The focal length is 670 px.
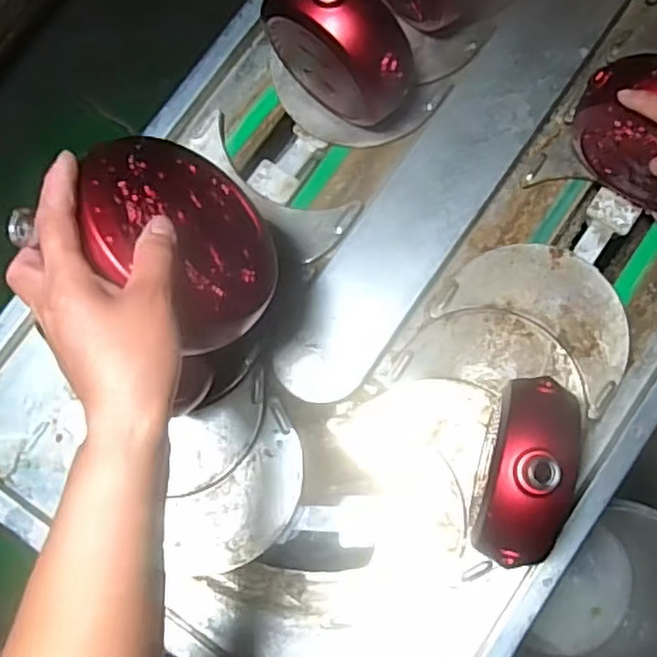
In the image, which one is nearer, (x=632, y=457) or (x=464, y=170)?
(x=632, y=457)

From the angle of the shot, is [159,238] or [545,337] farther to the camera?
[545,337]

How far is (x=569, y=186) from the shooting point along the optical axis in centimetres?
61.2

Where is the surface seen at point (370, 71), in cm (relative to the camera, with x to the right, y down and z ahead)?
(3.5, -20.7, 55.2)

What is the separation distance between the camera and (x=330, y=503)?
0.59m

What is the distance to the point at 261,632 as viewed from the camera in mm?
572

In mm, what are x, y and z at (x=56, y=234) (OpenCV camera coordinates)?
(-139, -48, 364)

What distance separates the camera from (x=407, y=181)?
625 millimetres

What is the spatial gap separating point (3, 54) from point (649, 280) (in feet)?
4.14

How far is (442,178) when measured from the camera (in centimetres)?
61.7

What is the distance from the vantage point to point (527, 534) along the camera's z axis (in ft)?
1.51

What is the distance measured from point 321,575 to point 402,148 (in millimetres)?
397

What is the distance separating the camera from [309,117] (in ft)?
2.14

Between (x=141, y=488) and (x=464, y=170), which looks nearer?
(x=141, y=488)

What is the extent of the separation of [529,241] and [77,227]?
15.60 inches

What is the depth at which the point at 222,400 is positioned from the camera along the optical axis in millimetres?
603

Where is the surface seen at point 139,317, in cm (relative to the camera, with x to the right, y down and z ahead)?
(-9.4, -0.5, 35.0)

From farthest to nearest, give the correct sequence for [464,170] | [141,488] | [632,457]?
[464,170]
[632,457]
[141,488]

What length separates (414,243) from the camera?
0.61 m

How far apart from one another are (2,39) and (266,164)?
0.93m

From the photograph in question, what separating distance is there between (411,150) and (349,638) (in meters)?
0.45

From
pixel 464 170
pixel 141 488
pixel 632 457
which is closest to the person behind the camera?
pixel 141 488

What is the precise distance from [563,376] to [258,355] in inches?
10.66
